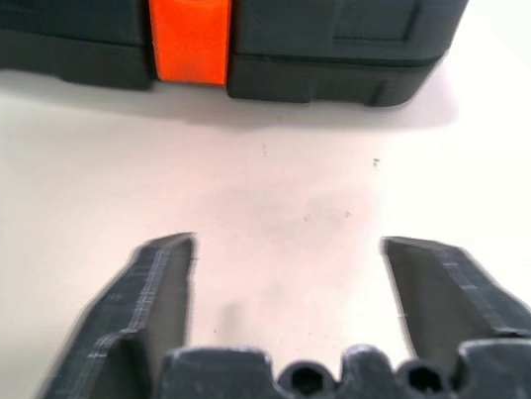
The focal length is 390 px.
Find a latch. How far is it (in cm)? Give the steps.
Pixel: (188, 39)
Opposite edges: (153, 43), (227, 43)
Size in the image = 227 - 153 = 74 px
Actual size ≈ 2.9 cm
Distance from the camera = focal length × actual size / size in the image = 390 × 2.9 / 74 = 15.3 cm
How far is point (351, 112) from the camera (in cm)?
19.6
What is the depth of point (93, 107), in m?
0.174
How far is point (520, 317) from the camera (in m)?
0.064
